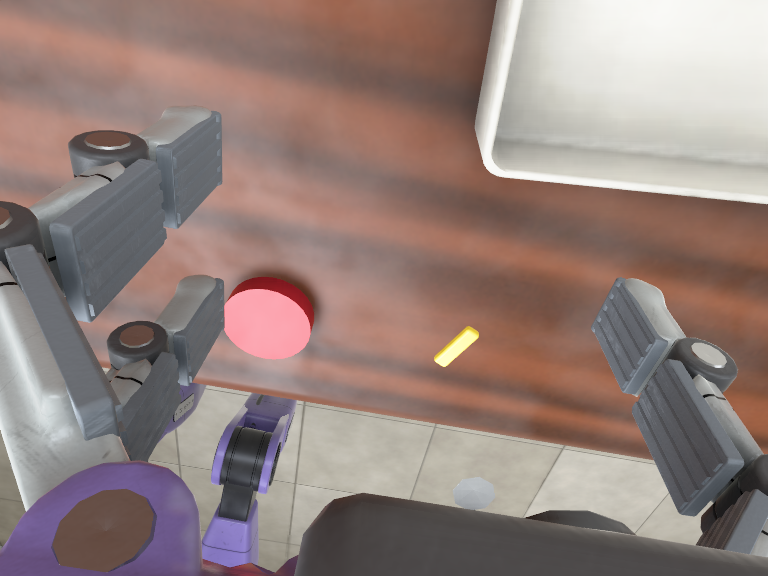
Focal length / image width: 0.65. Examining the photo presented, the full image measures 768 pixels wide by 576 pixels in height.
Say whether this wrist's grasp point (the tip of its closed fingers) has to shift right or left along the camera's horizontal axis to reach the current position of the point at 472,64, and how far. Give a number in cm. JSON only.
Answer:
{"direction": "right", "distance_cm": 2.1}

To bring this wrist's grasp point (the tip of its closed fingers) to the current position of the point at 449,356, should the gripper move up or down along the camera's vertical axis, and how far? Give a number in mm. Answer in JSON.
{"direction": "down", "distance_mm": 27}

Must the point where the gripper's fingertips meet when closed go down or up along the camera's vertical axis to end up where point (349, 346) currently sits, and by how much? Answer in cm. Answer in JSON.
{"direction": "down", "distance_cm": 3.3}

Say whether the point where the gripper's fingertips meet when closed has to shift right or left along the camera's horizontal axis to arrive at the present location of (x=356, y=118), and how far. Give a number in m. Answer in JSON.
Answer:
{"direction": "left", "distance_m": 0.020}

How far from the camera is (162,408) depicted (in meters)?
0.133

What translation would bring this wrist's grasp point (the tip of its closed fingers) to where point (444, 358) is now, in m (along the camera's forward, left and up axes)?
(0.016, -0.011, -0.027)

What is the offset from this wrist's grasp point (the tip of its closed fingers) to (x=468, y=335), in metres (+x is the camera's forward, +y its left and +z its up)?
(0.010, -0.018, -0.019)

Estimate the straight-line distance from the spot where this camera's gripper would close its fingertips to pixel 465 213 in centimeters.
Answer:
6.6

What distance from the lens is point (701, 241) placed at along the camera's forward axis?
20.9cm

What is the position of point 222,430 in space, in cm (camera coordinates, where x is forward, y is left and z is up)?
(145.3, 46.2, -40.8)

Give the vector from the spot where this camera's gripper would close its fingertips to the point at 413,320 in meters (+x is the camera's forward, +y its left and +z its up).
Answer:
(0.089, -0.004, -0.019)

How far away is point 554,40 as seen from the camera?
168 mm

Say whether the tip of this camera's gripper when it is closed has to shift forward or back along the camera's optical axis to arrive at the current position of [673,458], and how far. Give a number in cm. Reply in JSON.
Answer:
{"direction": "back", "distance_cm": 3.9}

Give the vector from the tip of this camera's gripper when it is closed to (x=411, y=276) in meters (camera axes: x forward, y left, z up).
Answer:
(0.075, -0.003, 0.001)

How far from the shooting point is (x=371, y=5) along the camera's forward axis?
16.9 cm

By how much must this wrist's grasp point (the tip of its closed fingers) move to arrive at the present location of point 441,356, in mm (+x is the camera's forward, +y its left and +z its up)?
(16, -10, -27)

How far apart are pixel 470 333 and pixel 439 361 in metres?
0.016

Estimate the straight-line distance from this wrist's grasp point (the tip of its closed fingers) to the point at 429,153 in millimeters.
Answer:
65
